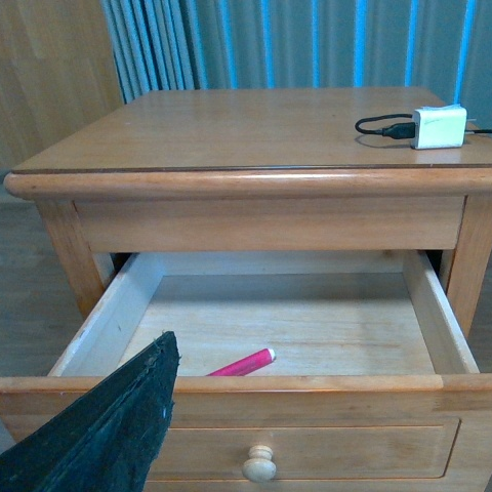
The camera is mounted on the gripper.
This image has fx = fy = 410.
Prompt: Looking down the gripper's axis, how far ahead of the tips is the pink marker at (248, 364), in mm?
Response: Close to 229 mm.

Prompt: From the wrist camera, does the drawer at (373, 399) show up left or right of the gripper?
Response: My answer: right.

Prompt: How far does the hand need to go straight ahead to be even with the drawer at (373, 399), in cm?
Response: About 12 cm, forward only.

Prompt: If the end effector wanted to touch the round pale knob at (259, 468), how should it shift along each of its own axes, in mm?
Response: Using the gripper's own axes, the move from the fingertips to the round pale knob at (259, 468) is 41 mm to the left, 212 mm down and 98 mm forward.

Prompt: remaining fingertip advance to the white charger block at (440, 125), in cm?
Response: The white charger block at (440, 125) is 33 cm ahead.

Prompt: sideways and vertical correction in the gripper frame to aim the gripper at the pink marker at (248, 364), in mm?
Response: To line the gripper up with the pink marker at (248, 364) in its own frame, it should move 67 mm to the left and 242 mm down.

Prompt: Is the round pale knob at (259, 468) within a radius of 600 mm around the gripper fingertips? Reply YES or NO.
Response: YES.

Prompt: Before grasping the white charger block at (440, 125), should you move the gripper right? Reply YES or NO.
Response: YES.

